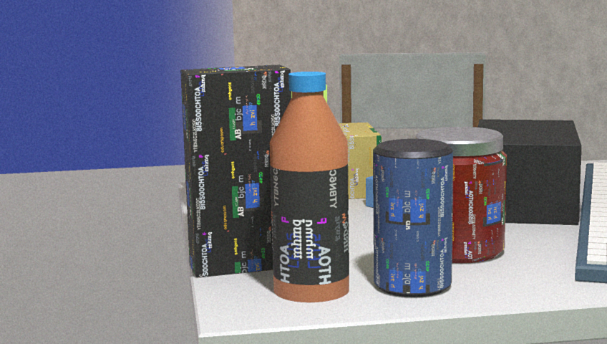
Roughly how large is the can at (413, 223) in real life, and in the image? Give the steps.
Actual size ≈ 13.1 cm
Endpoints: (413, 139), (413, 297)
Size in pixels = 297 − 139 = 158 px
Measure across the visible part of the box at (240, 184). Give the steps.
Actual size ≈ 18.4 cm
Endpoints: (235, 66), (244, 272)
Size in pixels = √((244 − 235)² + (272 − 66)²) = 206 px
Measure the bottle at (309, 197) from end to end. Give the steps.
Actual size ≈ 18.7 cm
Endpoints: (307, 71), (311, 301)
Size in pixels = √((311 − 307)² + (301 − 71)²) = 230 px
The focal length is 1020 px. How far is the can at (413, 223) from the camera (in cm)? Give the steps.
Depth = focal length × actual size / size in pixels = 1020 × 13.1 / 158 = 84.6 cm
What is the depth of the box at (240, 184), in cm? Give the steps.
Depth = focal length × actual size / size in pixels = 1020 × 18.4 / 206 = 91.1 cm
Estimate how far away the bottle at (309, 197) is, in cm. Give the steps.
Depth = focal length × actual size / size in pixels = 1020 × 18.7 / 230 = 82.9 cm
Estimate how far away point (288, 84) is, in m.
0.888
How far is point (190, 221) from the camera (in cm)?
90.8
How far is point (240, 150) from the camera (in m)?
0.889
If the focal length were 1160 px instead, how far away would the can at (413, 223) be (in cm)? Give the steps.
Depth = focal length × actual size / size in pixels = 1160 × 13.1 / 158 = 96.2 cm
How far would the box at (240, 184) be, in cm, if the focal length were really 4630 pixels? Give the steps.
Depth = focal length × actual size / size in pixels = 4630 × 18.4 / 206 = 413.6 cm
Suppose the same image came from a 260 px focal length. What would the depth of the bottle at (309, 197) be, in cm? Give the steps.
Depth = focal length × actual size / size in pixels = 260 × 18.7 / 230 = 21.1 cm
